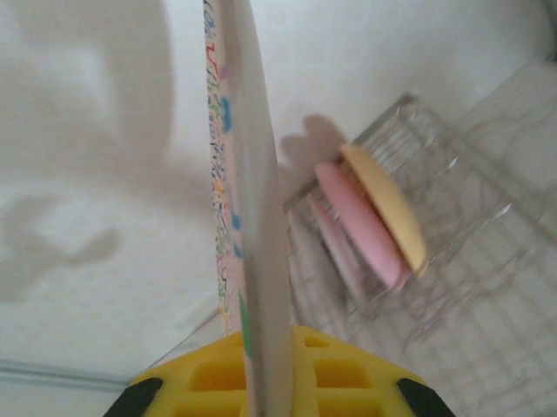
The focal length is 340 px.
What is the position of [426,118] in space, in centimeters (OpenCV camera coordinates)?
(22.9, -14.4, 52.9)

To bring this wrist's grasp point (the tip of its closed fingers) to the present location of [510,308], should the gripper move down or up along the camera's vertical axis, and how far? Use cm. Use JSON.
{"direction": "down", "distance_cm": 7.7}

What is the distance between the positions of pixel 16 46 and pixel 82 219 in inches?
10.18

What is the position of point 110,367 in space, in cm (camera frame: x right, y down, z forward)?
(-43.9, 41.2, 89.1)

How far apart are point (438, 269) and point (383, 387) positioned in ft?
1.51

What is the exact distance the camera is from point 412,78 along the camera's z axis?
0.48 metres

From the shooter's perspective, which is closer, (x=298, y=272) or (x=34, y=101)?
(x=34, y=101)

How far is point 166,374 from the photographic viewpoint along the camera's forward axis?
0.07 meters

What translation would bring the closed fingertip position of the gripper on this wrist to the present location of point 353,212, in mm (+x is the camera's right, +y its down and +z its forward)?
(81, -35, 278)

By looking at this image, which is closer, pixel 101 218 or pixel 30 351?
pixel 101 218

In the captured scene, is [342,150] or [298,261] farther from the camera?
[298,261]

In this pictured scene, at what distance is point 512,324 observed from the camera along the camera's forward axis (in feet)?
1.26

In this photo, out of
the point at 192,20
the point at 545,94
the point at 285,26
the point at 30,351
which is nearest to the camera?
the point at 192,20

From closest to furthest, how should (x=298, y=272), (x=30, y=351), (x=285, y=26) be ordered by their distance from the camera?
(x=285, y=26) < (x=298, y=272) < (x=30, y=351)

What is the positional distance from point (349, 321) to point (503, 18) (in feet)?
1.56

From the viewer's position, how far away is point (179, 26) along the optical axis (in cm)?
37.5

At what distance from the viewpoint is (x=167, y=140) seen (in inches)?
18.34

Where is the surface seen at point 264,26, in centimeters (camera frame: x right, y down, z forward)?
(-1.6, -21.5, 39.5)

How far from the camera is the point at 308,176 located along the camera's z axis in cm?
56.9

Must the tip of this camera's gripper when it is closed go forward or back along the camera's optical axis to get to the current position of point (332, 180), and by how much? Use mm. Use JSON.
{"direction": "forward", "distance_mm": 305}

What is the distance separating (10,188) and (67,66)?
0.21m

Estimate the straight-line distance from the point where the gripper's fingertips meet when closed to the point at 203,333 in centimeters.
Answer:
78.4

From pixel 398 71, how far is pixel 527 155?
204 millimetres

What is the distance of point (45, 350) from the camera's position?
0.78 meters

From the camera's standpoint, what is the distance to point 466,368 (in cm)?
39.9

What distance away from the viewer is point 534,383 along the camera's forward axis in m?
0.35
